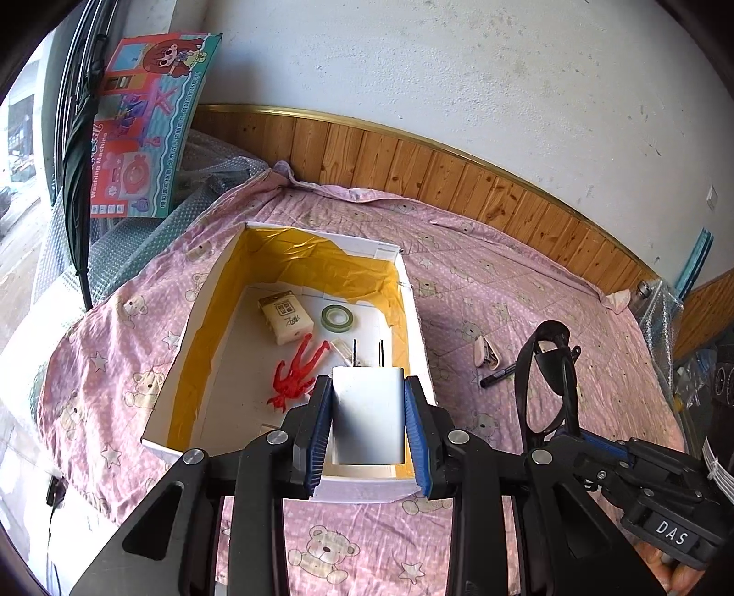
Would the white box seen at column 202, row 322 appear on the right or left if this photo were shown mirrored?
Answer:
Right
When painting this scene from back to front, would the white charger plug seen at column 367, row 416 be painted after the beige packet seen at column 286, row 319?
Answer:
Yes
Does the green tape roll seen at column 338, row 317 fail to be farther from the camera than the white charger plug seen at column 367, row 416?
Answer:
No
